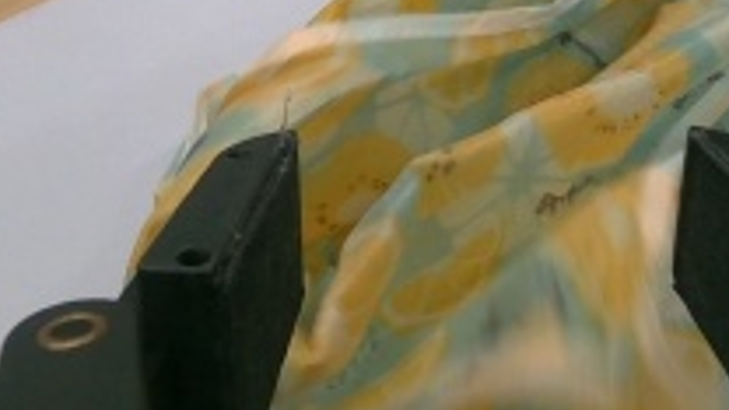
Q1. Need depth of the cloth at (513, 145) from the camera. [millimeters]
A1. 209 mm

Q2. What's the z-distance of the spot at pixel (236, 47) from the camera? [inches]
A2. 15.8 in

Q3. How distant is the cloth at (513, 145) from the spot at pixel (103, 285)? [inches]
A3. 6.9 in

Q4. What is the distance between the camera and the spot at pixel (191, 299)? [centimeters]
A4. 7.3 cm

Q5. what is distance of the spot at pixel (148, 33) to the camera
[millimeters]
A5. 417 mm

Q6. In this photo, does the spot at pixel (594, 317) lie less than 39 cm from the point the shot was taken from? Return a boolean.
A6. true

